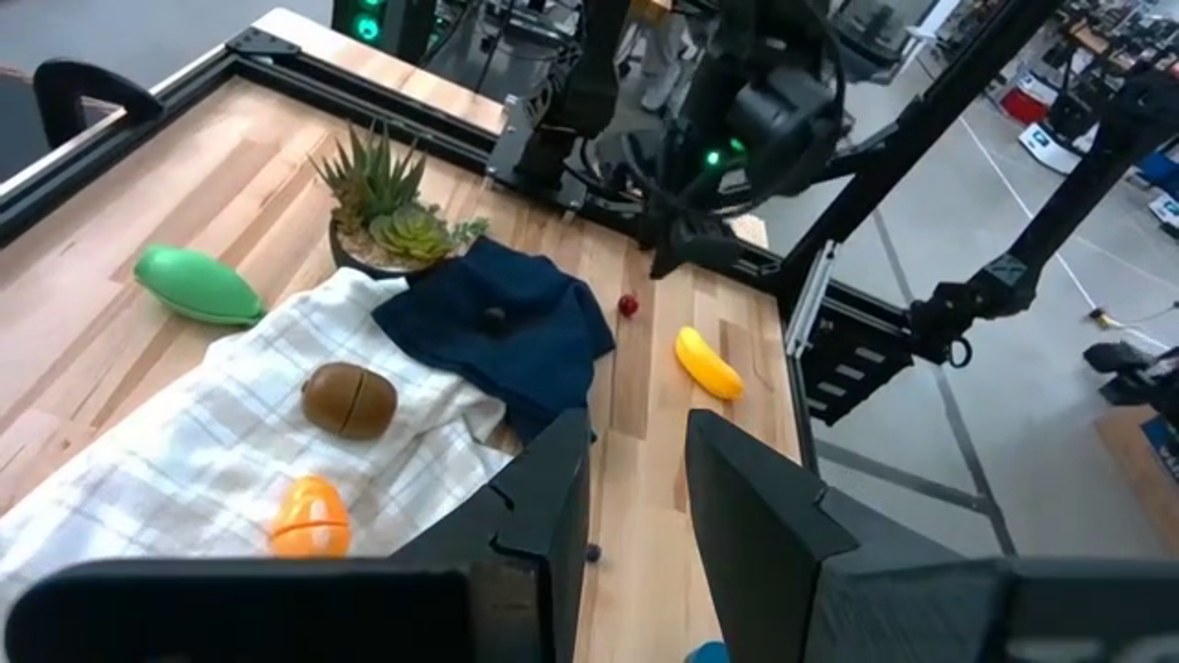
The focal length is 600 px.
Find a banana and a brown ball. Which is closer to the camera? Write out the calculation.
Banana: at (710, 371), depth ≈ 64.3 cm
Brown ball: at (350, 396), depth ≈ 42.7 cm
Compare the depths: 42.7 < 64.3
Closer to the camera: brown ball
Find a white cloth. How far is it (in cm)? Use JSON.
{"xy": [170, 490], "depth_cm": 36.3}
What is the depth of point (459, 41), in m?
2.532
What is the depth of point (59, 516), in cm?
33.6
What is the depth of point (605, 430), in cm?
56.6
